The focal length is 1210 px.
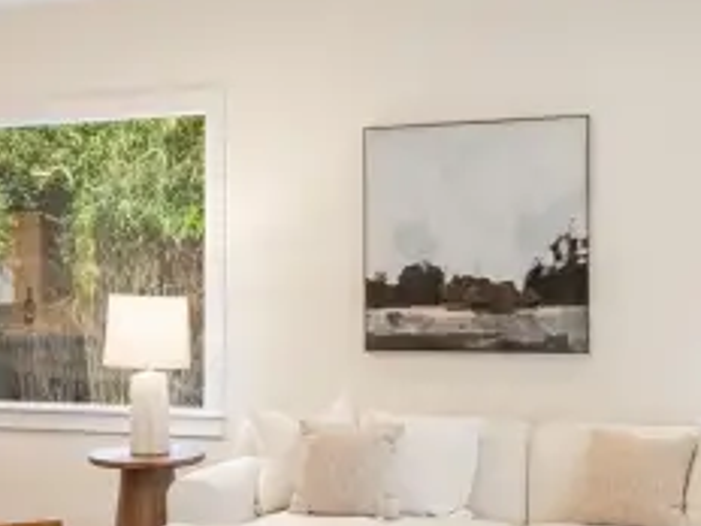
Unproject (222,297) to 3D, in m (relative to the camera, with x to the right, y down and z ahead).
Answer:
(-0.57, 0.16, 5.45)

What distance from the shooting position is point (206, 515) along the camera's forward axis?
4261 mm

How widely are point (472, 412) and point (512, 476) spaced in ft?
1.75

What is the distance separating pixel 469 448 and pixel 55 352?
92.2 inches

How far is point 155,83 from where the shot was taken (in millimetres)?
5645

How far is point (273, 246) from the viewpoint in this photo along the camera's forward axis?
5361 millimetres

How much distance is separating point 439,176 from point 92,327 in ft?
6.30

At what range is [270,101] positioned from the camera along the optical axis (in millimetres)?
5416

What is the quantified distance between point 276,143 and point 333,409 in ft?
4.09

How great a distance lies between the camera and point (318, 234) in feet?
17.4

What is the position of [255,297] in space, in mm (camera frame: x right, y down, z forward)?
(-420, 160, 5378)

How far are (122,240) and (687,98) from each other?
267 centimetres

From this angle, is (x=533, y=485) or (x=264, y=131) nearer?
(x=533, y=485)

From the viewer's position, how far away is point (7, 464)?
586 centimetres

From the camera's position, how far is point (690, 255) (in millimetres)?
4712

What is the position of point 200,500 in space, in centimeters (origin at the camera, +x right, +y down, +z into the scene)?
(-54, 85, 426)

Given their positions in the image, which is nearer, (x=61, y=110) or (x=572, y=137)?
(x=572, y=137)

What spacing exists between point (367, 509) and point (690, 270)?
5.20 feet

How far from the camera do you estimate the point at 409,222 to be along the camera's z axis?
5.11m

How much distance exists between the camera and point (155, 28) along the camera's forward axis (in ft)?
18.6
